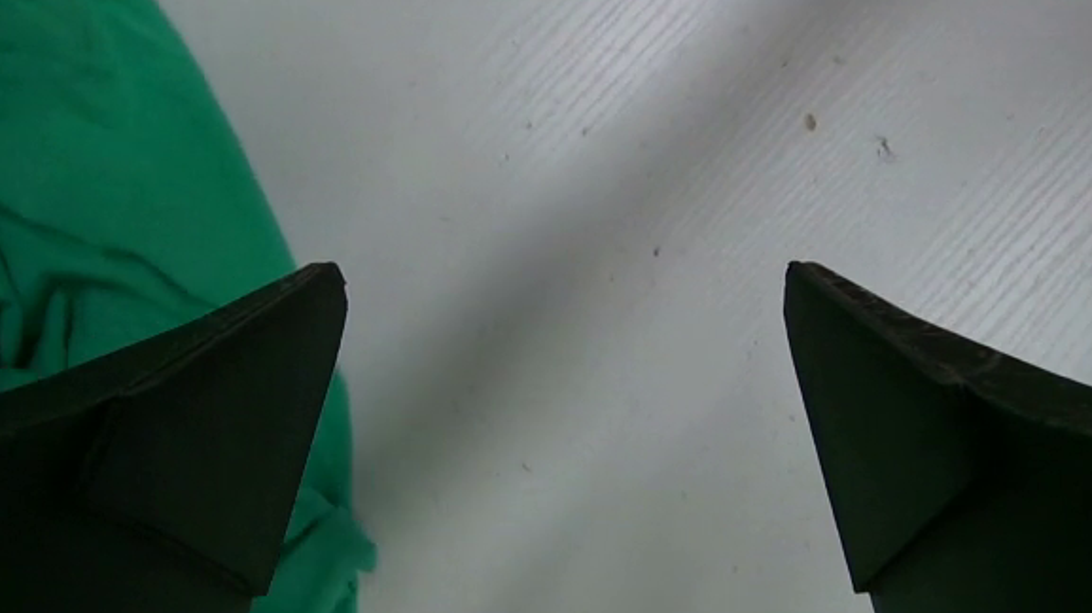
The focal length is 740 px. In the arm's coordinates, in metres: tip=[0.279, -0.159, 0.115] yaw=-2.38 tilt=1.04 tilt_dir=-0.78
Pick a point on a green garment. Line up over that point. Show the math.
Green garment: pixel (91, 207)
Spot straight below the gripper: (585, 292)
Offset right in the image ~ -0.167 m
Offset up in the image ~ 0.029 m
Image right, in the arm's axes = (cos(yaw), sin(yaw)) = (cos(-2.38), sin(-2.38)) = (-0.724, -0.690)
Image up, in the arm's axes = (-sin(yaw), cos(yaw)) = (0.690, -0.724)
Move = offset right * image right + offset up * image up = -0.167 * (-0.724, -0.690) + 0.029 * (0.690, -0.724) = (0.141, 0.094) m
Target = tip + move = (0.279, -0.159) + (0.141, 0.094) = (0.420, -0.065) m
Length of the move = sqrt(0.141**2 + 0.094**2) = 0.169 m
Lined up already (within 0.02 m)? 0.169 >= 0.02, so no
